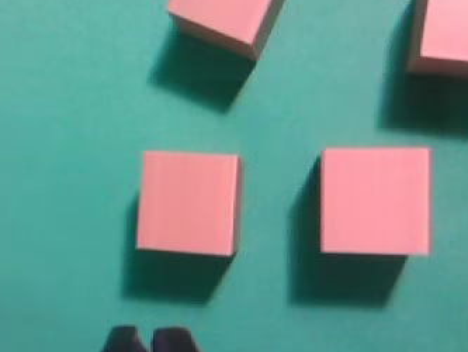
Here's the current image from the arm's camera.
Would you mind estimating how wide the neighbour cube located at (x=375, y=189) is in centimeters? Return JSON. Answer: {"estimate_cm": 3}
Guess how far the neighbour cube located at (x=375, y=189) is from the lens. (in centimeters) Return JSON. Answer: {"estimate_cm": 19}
